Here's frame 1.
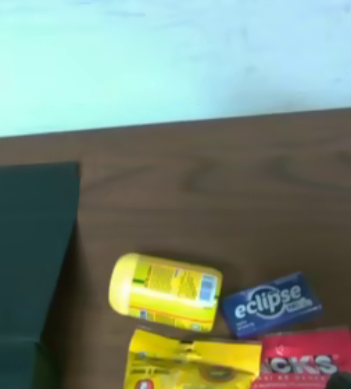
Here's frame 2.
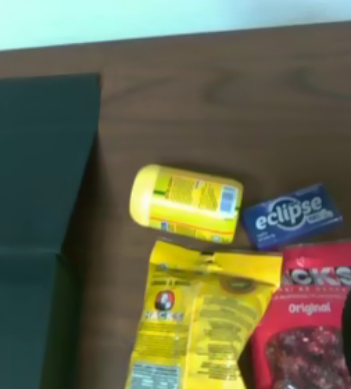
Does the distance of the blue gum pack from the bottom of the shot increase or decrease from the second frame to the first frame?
decrease
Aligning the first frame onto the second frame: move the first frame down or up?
up
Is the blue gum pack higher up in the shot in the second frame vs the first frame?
yes
